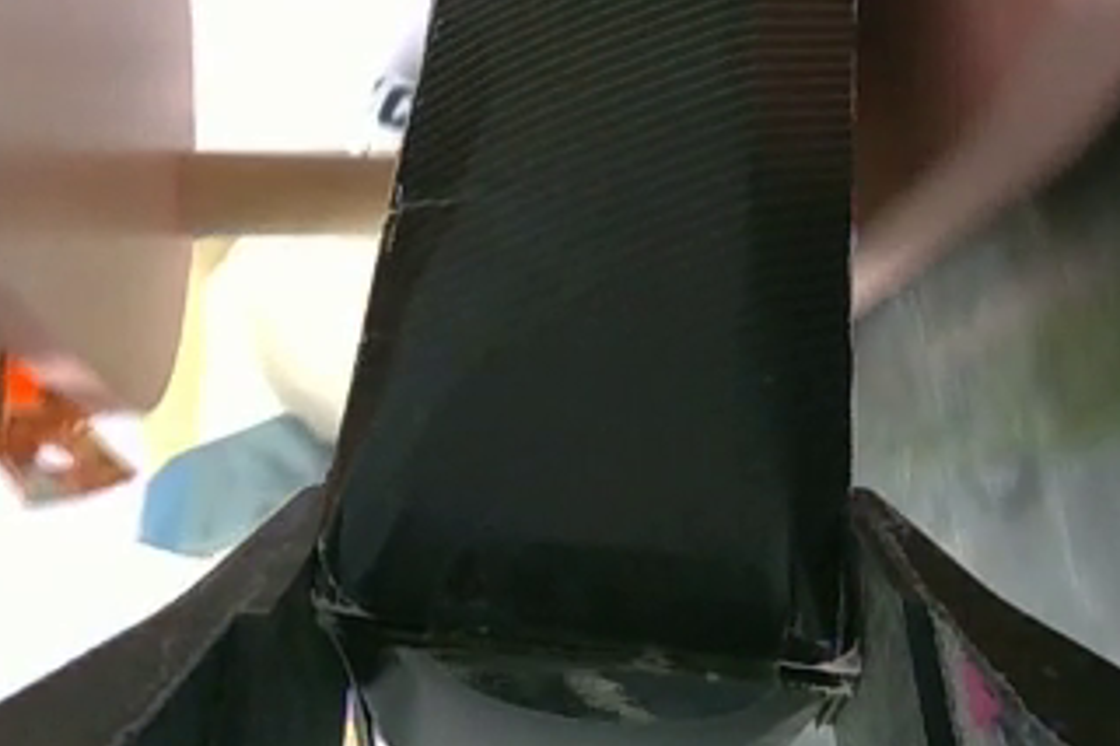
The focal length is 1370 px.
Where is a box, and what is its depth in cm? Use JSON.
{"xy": [586, 600], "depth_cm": 12.2}
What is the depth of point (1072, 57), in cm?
17.1
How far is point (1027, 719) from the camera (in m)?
0.083
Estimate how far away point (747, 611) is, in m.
0.123
